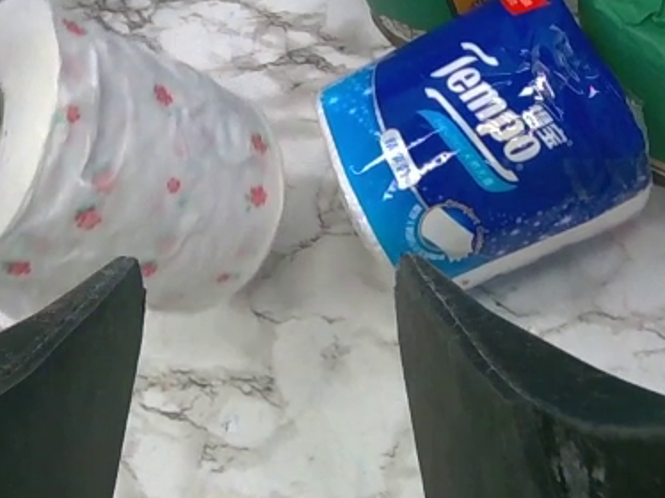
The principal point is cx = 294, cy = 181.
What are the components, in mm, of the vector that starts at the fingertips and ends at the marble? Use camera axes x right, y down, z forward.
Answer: (-10, 102, 218)
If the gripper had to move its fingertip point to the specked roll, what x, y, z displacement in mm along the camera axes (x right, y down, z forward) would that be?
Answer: (-54, -27, 95)
